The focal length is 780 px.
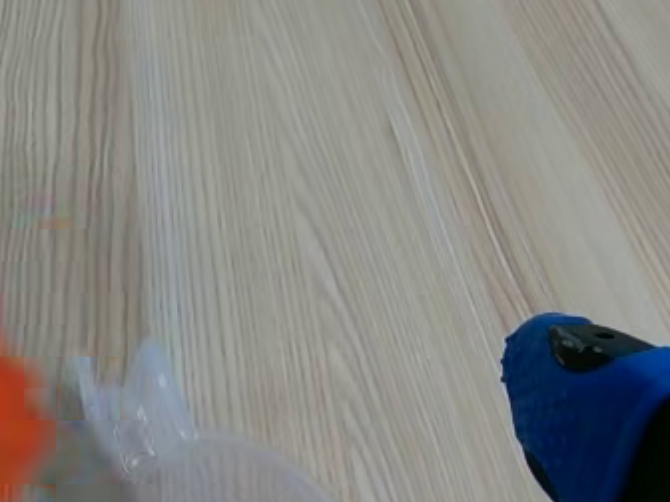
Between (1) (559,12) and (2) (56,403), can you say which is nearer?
(2) (56,403)

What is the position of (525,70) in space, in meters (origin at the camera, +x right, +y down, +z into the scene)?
(0.113, -0.107, 0.490)

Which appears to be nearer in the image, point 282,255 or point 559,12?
point 282,255

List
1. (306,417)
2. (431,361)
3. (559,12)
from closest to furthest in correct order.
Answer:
1. (306,417)
2. (431,361)
3. (559,12)

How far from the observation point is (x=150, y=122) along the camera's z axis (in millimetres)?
398

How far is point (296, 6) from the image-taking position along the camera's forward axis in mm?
486

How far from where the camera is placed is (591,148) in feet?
1.495

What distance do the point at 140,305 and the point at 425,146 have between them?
183mm

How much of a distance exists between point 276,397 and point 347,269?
3.04 inches

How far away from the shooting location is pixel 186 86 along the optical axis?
1.381 feet

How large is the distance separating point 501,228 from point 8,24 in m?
0.286

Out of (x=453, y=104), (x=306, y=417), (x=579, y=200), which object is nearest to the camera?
(x=306, y=417)

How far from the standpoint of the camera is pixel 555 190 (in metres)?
0.427

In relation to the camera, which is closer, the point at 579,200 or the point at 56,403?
the point at 56,403

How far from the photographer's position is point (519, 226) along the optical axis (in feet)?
1.326

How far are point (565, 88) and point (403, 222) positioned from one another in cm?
16.5

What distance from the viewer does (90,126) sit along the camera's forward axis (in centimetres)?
38.8

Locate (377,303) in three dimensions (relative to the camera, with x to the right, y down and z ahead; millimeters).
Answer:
(19, 24, 354)

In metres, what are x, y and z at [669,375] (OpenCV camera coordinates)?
(0.037, 0.014, 0.088)

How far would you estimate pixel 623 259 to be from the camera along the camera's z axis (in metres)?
0.403

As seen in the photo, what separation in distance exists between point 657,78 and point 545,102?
3.48 inches

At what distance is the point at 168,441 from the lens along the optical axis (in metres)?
0.205

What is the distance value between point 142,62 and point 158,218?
0.112m
